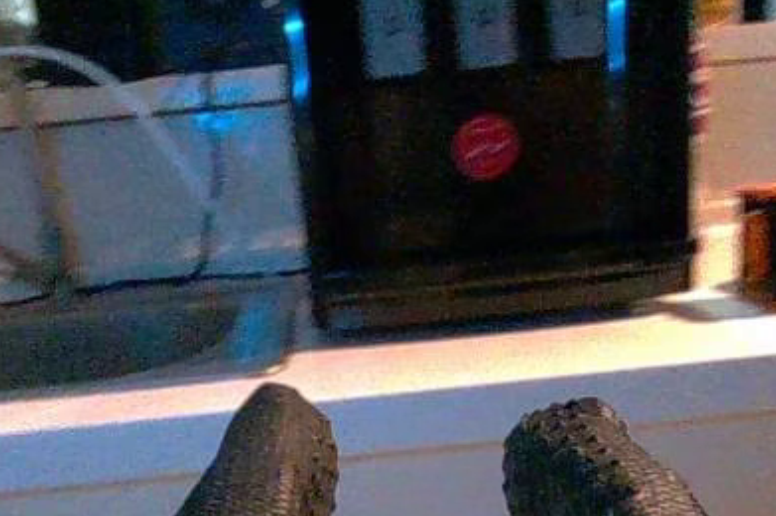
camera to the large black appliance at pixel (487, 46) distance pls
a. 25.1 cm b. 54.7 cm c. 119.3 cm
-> b
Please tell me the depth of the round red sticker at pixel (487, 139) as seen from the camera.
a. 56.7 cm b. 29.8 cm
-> a
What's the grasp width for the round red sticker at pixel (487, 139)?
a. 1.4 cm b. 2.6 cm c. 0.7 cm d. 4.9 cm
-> d
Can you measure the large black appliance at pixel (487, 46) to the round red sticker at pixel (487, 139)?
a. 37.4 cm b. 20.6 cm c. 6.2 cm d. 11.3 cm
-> c
